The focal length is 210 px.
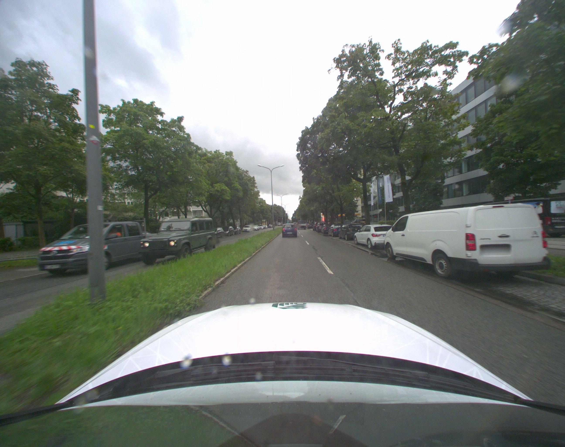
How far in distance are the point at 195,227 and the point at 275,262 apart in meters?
5.35

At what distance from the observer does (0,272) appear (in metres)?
8.58

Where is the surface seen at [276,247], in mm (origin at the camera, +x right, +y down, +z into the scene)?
(-689, 1607, 13870)

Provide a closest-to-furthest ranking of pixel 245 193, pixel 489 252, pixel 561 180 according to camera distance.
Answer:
1. pixel 489 252
2. pixel 561 180
3. pixel 245 193

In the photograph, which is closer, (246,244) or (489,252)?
(489,252)

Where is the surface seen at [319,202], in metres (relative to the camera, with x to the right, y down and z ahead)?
(5.99, -3.68, 38.90)

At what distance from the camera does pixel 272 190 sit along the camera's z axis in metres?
32.8

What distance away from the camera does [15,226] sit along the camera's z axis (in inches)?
780

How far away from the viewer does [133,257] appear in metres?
9.76

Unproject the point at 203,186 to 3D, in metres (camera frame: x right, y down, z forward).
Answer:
(-9.21, -3.85, 23.31)

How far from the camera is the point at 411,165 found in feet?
38.3

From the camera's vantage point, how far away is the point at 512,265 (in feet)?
15.7

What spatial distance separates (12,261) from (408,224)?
18058mm

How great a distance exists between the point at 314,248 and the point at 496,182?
67.4ft

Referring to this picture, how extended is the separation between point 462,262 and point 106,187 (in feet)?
55.5

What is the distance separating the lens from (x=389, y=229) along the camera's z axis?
9.16 metres

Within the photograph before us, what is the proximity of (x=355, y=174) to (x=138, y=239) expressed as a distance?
16618mm

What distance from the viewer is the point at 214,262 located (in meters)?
6.56

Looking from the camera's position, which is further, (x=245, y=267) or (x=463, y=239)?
(x=245, y=267)

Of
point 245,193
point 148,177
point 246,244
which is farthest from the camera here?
point 245,193

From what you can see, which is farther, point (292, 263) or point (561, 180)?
point (561, 180)

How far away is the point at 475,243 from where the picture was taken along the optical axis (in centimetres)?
498

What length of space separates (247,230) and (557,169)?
45.1 m
